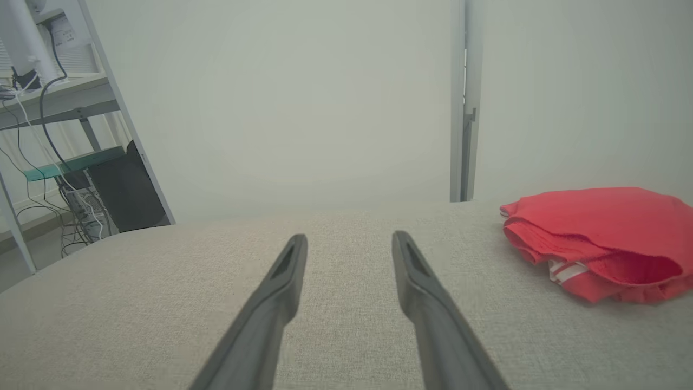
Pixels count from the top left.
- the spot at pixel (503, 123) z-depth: 68.7 cm
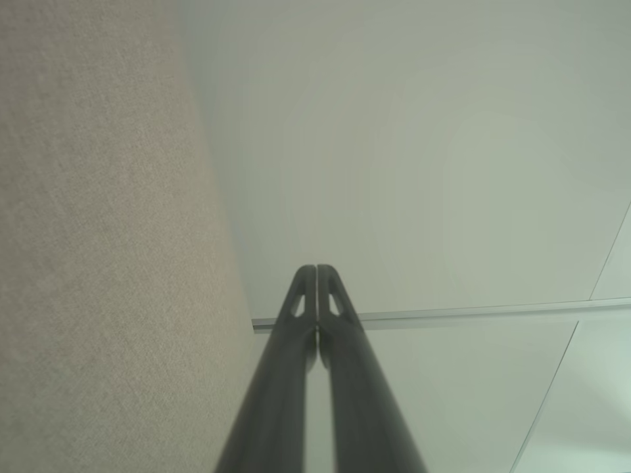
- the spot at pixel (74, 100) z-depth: 16.1 cm
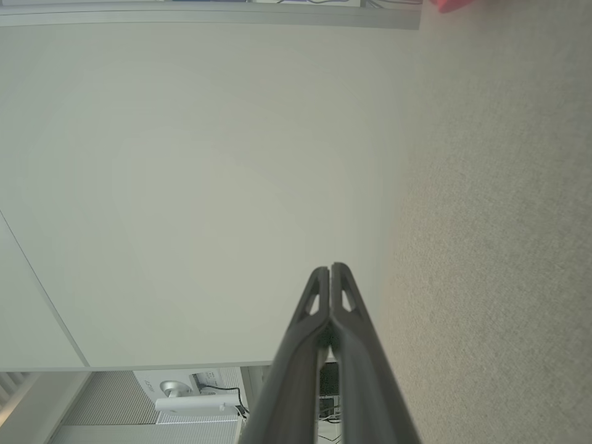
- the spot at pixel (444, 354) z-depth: 23.6 cm
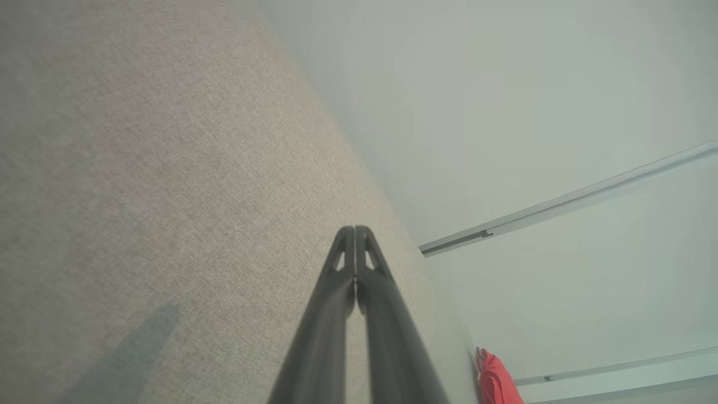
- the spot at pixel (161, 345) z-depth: 11.8 cm
